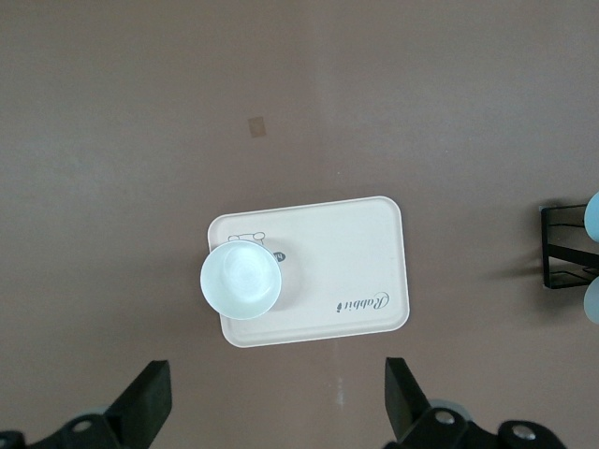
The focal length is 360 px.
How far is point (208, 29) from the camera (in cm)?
54.4
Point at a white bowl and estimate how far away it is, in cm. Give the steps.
Location: (240, 276)
Opposite edges: (200, 280), (281, 280)
Span in pixels = 281 - 200 = 81 px
Actual span: about 11.8 cm
Distance from the camera = focal length * actual span / span in pixels = 360 * 11.8 / 81 = 52.4 cm
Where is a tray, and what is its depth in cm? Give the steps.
Location: (338, 250)
Opposite edges: (301, 206), (318, 339)
Span in pixels = sqrt((318 - 301)^2 + (339 - 206)^2) = 134 px
Actual span: about 22.0 cm
Distance from the camera = focal length * actual span / span in pixels = 360 * 22.0 / 134 = 59.1 cm
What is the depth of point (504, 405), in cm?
60.8
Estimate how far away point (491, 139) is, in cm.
55.9
